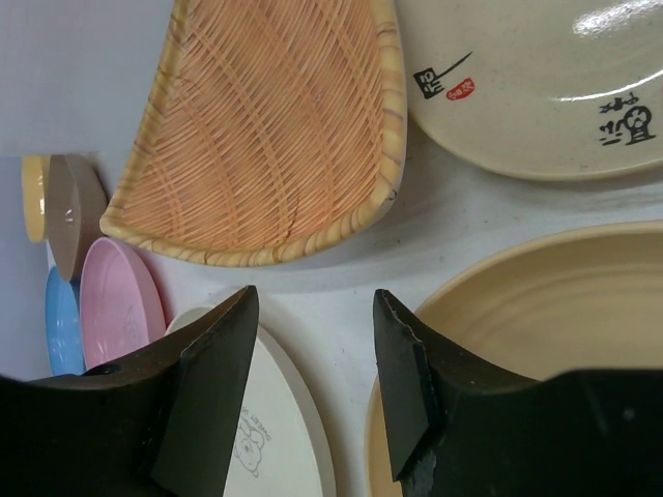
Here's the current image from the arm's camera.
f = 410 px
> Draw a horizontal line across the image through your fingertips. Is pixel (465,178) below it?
No.
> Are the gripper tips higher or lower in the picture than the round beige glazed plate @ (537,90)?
The gripper tips are lower in the picture.
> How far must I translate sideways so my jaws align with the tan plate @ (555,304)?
8.3 centimetres right to line up with the tan plate @ (555,304).
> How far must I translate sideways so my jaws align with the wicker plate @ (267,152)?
3.3 centimetres left to line up with the wicker plate @ (267,152).
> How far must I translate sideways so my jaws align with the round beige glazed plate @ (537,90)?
7.8 centimetres right to line up with the round beige glazed plate @ (537,90).
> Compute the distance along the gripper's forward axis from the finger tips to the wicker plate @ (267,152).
That'd be 11.7 centimetres.
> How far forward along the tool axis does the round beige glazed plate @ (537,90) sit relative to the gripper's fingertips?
Something like 5.2 centimetres.
